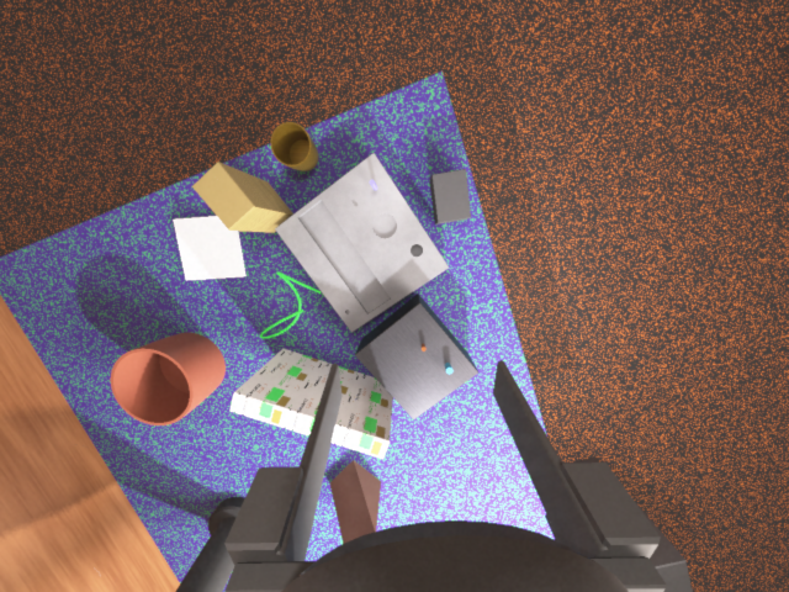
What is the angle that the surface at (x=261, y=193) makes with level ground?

90 degrees

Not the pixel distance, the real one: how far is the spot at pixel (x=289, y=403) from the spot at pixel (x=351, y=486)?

21.7 cm

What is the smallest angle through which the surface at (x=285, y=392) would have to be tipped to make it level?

90 degrees

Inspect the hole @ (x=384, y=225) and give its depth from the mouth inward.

0.4 cm

